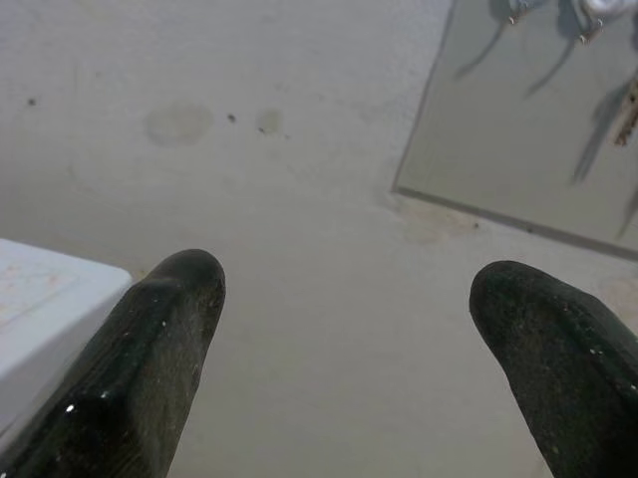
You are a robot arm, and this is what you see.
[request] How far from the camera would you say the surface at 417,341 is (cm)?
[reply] 46.9
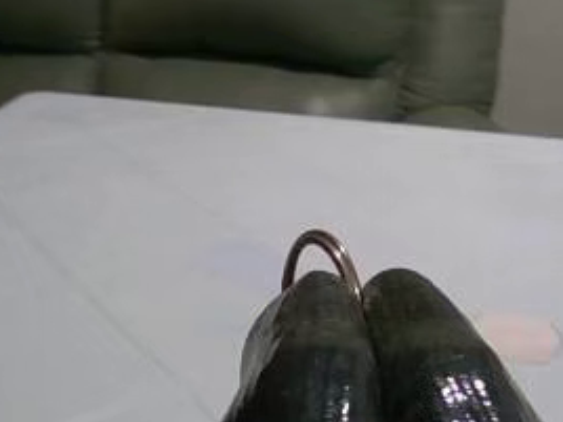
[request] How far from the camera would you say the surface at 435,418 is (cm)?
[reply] 6.5
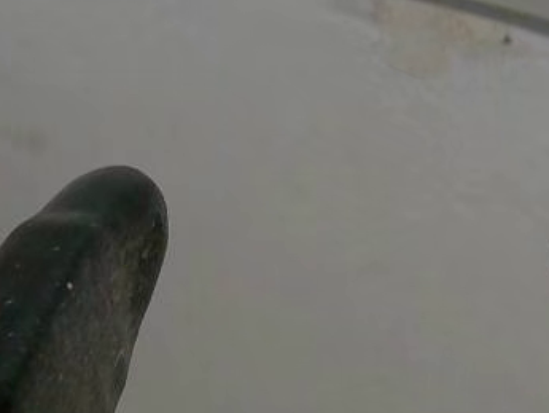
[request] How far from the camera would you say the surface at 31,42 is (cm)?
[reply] 41.7
